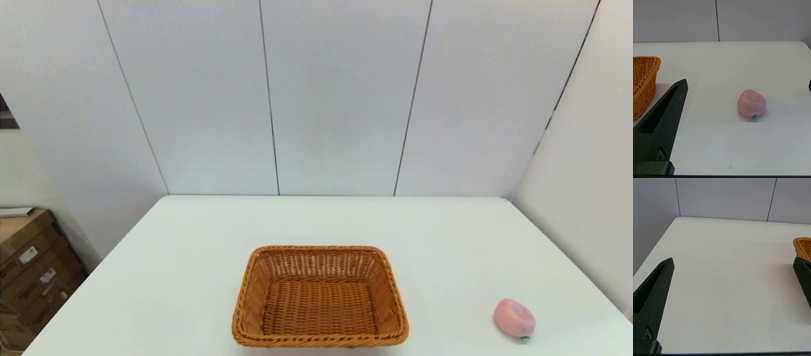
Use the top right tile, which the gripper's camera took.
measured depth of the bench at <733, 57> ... 57.7 cm.
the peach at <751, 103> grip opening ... 5.9 cm.
